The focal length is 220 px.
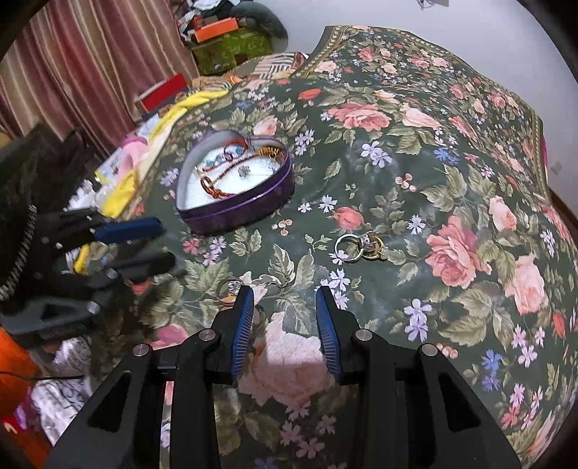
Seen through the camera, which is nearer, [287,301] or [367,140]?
[287,301]

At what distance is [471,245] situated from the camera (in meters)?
0.12

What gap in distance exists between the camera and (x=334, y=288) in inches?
5.58

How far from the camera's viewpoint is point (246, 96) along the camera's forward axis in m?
0.28

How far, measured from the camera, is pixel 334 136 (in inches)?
7.35

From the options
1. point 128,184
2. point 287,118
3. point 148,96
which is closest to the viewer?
point 287,118

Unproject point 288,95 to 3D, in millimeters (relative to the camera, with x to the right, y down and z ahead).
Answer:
(9, -192, 254)

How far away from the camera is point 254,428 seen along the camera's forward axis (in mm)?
95

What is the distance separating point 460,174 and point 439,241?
0.218 ft

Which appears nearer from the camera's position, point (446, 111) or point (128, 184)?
point (446, 111)

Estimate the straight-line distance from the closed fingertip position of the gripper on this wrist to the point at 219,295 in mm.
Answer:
49

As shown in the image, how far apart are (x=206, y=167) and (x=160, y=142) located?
0.22 meters

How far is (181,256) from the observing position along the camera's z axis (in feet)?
0.56

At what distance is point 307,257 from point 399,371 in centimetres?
10.3

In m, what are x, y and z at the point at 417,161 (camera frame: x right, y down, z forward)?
(0.116, -0.066, 0.157)

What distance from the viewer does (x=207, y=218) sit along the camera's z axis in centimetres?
15.9

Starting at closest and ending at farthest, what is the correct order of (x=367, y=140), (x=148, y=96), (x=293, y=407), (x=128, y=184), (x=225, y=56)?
(x=293, y=407) < (x=367, y=140) < (x=128, y=184) < (x=148, y=96) < (x=225, y=56)

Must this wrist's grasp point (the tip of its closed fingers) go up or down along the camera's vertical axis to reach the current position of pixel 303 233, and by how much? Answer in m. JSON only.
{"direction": "up", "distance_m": 0.040}

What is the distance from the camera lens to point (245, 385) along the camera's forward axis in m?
0.12

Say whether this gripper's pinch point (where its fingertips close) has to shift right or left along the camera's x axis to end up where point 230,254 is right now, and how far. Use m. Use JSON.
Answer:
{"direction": "left", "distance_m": 0.040}

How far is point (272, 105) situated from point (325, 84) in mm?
78

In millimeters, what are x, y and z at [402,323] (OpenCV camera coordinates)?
(76, 53, 118)

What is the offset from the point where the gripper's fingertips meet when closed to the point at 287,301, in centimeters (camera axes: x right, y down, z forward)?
(0.3, 0.5, 1.3)

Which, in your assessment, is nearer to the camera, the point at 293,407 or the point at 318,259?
the point at 293,407

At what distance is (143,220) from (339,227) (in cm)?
15.8

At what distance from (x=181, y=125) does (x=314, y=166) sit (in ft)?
0.77

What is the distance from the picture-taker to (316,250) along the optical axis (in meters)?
0.16
